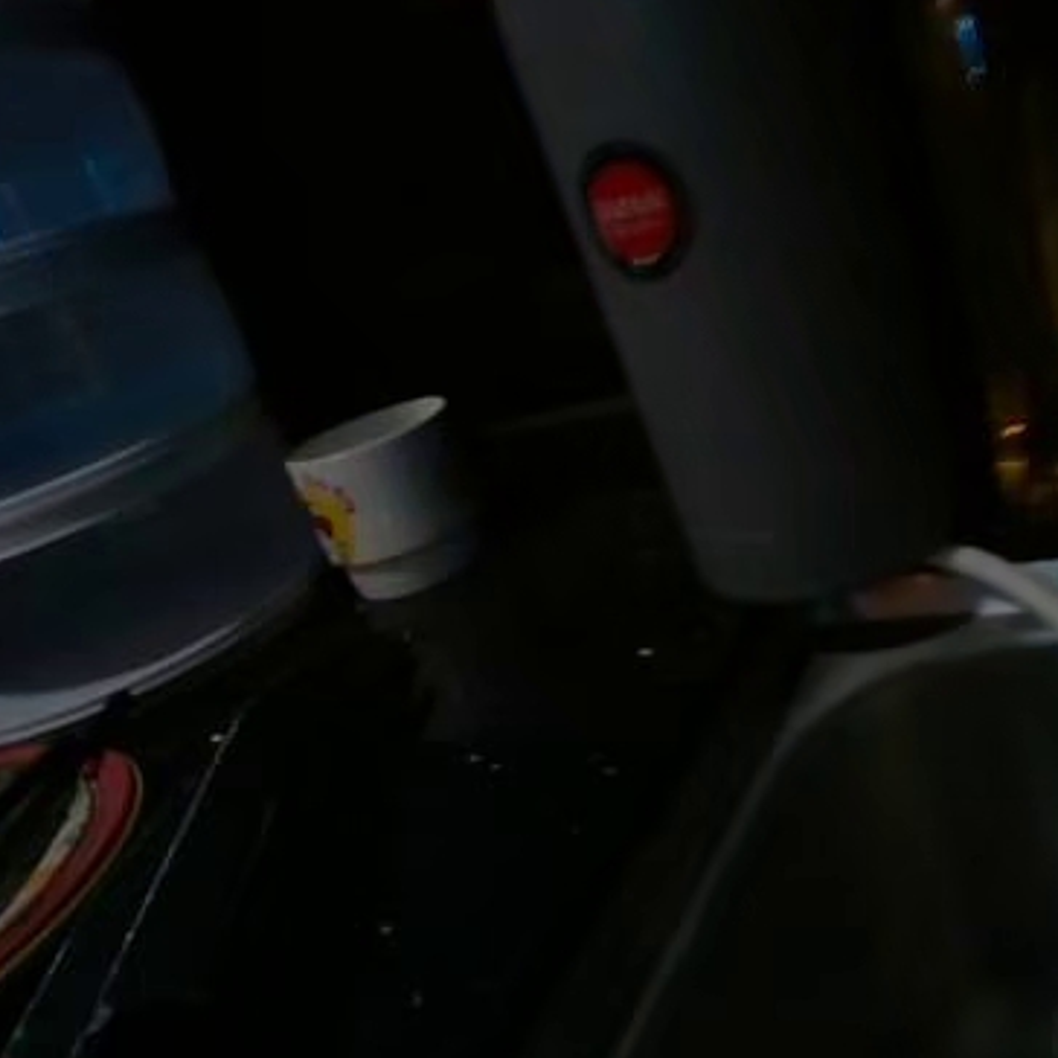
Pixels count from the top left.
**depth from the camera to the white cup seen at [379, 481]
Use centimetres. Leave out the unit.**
57.3

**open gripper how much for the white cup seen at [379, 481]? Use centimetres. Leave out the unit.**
7.6

